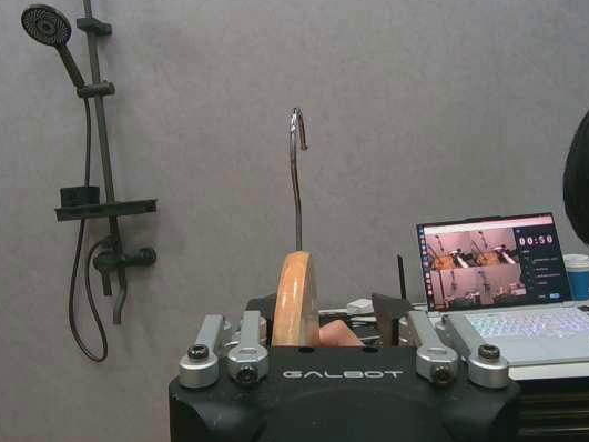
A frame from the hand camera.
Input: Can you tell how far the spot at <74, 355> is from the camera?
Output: Close to 149.7 centimeters.
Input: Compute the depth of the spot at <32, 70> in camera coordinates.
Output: Approximately 140.8 centimeters.
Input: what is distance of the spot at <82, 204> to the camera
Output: Around 131.9 centimeters.
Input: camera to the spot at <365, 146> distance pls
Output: Roughly 130.1 centimeters from the viewpoint.
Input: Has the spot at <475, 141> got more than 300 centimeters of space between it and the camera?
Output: no
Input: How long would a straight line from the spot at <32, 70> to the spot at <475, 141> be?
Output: Close to 141.4 centimeters.
